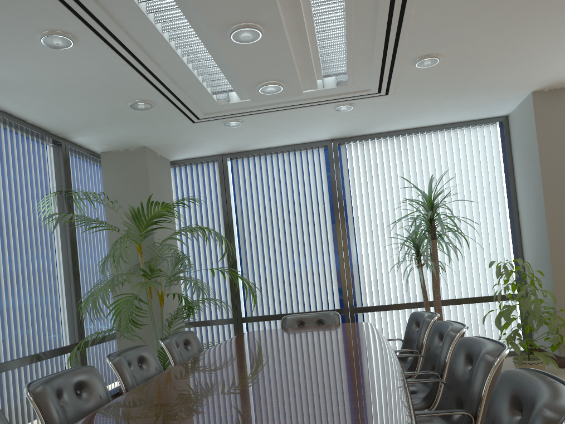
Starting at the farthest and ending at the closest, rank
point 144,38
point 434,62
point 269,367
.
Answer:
point 434,62
point 144,38
point 269,367

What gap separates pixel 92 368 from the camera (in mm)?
2938

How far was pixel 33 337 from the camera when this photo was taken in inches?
186

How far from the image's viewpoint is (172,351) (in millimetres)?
4092

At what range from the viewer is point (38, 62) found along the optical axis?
12.4 feet

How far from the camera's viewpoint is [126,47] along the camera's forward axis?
3.66m

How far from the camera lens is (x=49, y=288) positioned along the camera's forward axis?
5115mm

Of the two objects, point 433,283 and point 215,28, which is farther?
point 433,283

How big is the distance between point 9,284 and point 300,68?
3.24m

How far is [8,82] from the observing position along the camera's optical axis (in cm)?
407

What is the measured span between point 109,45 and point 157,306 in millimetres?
3254

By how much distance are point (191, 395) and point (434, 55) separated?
3.47 m

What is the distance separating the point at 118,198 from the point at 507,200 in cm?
496

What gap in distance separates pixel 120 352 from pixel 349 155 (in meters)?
4.30

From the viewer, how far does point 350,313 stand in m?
6.38

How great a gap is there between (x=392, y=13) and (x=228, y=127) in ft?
8.59

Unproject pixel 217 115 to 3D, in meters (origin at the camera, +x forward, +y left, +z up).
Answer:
(5.28, 0.68, 1.00)

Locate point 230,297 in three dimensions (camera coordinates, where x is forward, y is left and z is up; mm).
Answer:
(6642, 706, -1172)

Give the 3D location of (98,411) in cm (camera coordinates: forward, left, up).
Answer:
(218, 85, -92)

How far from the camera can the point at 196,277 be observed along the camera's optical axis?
6.90 meters

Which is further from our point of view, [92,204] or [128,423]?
[92,204]

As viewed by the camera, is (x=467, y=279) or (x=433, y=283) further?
(x=467, y=279)

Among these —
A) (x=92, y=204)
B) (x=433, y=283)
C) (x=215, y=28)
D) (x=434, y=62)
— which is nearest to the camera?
(x=215, y=28)
